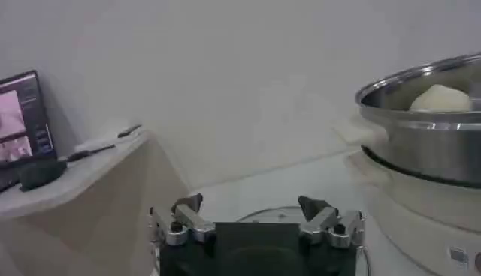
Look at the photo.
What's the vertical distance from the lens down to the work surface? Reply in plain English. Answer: The camera is 0.322 meters above the work surface.
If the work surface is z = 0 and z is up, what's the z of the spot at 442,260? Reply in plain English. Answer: The spot at 442,260 is 0.039 meters above the work surface.
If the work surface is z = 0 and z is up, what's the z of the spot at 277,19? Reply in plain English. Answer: The spot at 277,19 is 0.380 meters above the work surface.
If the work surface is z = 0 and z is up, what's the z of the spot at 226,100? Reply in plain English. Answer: The spot at 226,100 is 0.229 meters above the work surface.
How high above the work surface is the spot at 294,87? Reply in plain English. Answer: Relative to the work surface, the height of the spot at 294,87 is 0.212 meters.
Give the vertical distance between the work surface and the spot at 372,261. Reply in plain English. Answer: Measured up from the work surface, the spot at 372,261 is at 0.000 meters.
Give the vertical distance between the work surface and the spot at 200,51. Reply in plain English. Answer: Relative to the work surface, the height of the spot at 200,51 is 0.368 meters.
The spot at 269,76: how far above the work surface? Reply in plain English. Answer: The spot at 269,76 is 0.257 meters above the work surface.
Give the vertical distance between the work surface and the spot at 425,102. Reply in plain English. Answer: Relative to the work surface, the height of the spot at 425,102 is 0.181 meters.
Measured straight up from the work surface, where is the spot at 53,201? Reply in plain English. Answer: Relative to the work surface, the height of the spot at 53,201 is 0.203 meters.
